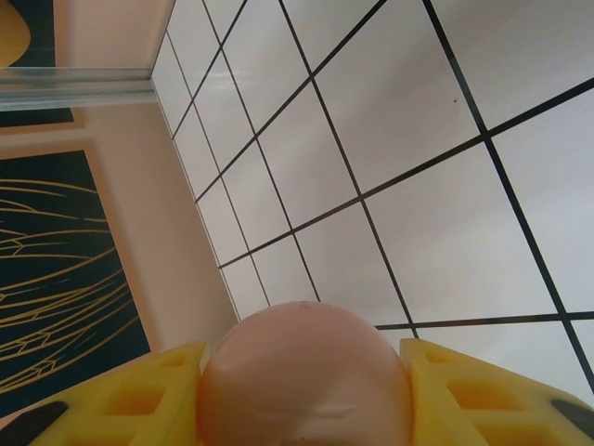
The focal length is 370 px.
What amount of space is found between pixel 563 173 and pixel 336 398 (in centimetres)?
15.9

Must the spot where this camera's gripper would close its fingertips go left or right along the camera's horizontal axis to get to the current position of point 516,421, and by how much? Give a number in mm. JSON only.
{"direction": "right", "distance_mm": 32}

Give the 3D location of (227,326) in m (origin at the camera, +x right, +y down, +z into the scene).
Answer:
(-0.106, 0.153, 0.562)

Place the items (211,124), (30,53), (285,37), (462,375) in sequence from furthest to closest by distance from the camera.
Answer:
1. (30,53)
2. (211,124)
3. (285,37)
4. (462,375)

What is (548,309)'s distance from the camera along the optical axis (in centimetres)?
18.9

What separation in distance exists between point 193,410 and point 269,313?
0.085 ft

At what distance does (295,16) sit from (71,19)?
1.088 feet

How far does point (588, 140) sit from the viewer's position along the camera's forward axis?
6.20 inches

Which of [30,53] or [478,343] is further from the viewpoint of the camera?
[30,53]

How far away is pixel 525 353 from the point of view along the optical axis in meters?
0.204

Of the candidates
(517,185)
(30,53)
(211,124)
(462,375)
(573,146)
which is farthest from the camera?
(30,53)

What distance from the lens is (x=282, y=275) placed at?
390 millimetres

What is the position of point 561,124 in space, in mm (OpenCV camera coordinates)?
(119, -46, 164)

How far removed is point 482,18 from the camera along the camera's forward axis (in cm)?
17.8

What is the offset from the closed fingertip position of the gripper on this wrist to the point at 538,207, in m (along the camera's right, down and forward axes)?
(0.117, -0.044, 0.086)

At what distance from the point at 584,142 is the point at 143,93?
0.595 meters

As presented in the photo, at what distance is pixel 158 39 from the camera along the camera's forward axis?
0.491m

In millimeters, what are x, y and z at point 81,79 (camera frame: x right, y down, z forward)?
(-314, -215, 529)

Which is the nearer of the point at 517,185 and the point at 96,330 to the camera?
the point at 517,185

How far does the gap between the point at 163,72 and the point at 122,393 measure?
512mm

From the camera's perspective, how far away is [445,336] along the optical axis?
243 mm

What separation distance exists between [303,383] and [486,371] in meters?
0.037

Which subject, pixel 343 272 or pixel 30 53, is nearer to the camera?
pixel 343 272

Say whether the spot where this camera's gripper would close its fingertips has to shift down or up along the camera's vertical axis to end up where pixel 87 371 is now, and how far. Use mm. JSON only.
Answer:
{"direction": "down", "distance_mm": 151}

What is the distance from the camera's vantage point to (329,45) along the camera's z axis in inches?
10.13

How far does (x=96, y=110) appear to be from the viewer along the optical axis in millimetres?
554

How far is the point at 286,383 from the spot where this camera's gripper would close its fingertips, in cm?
1.7
